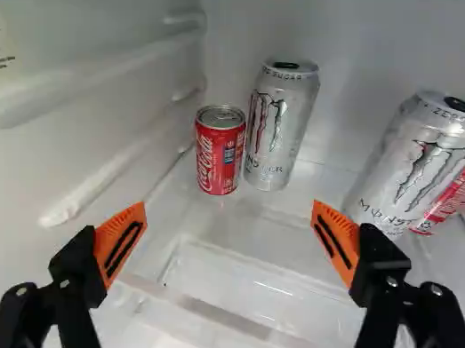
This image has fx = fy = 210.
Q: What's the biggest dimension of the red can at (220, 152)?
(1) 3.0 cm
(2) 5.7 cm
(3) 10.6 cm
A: 3
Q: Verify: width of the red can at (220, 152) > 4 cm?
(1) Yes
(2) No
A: 1
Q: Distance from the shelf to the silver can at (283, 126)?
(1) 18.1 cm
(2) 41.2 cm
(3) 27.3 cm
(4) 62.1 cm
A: 3
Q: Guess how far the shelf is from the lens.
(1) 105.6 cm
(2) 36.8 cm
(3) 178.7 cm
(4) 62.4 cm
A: 2
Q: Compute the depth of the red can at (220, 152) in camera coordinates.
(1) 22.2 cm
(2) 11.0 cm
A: 1
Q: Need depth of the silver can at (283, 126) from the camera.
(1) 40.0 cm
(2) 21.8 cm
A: 2
